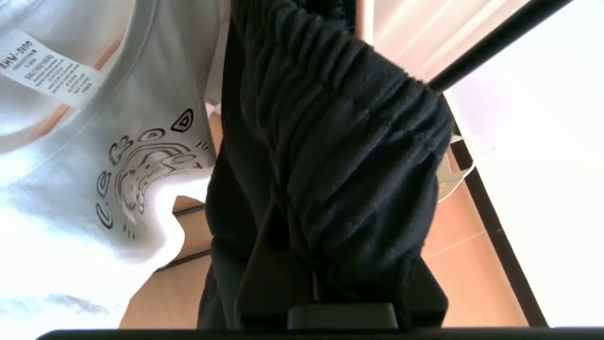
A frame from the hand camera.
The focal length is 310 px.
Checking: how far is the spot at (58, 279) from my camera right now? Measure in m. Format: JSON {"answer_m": 0.271}
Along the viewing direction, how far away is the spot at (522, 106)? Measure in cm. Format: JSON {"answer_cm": 121.0}
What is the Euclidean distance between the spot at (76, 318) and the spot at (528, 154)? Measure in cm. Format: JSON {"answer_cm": 148.3}
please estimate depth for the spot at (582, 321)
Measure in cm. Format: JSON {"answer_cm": 120.8}
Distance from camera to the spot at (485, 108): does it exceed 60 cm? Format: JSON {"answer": true}
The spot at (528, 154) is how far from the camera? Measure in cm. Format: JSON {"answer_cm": 122.9}
